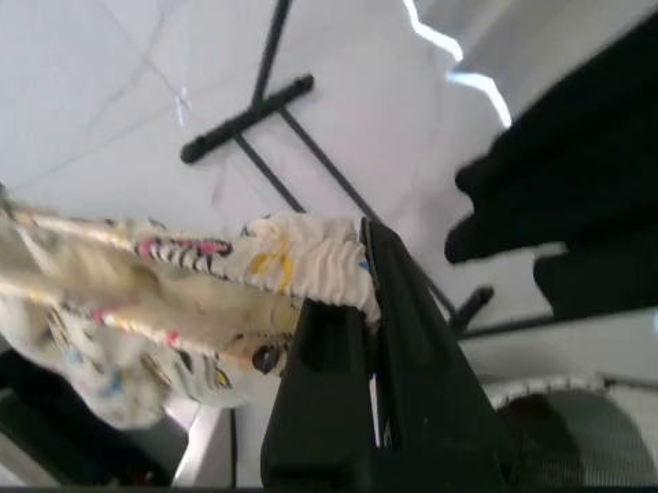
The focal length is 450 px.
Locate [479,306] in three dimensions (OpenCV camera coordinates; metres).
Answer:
(0.376, 0.150, 1.116)

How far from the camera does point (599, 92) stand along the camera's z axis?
0.507 m

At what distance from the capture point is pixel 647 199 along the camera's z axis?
0.428 meters

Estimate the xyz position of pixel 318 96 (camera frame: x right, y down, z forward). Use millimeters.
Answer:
(-28, -398, 1172)

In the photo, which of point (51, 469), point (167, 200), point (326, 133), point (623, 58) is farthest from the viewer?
point (326, 133)

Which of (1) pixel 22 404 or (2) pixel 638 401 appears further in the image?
(2) pixel 638 401

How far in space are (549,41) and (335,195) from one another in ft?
2.315

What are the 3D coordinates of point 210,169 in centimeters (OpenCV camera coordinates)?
(-27.7, -18.1, 102.6)

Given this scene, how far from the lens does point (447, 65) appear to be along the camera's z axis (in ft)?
4.390

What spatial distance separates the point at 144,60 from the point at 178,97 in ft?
0.395

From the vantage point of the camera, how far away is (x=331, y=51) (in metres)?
1.220

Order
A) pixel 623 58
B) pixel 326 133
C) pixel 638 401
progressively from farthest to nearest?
pixel 326 133, pixel 638 401, pixel 623 58

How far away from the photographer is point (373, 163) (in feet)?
3.840

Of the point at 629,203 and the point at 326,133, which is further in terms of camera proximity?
the point at 326,133

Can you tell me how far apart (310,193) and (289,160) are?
98 mm

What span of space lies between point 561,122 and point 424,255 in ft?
2.006

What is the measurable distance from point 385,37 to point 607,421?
1.110 meters

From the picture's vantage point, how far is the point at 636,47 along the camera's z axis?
473 millimetres

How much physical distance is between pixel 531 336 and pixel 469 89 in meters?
0.742

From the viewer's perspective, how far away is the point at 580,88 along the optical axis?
540 millimetres

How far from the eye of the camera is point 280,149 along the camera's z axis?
109.7cm

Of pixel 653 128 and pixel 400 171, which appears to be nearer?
pixel 653 128

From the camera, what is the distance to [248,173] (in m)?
1.053
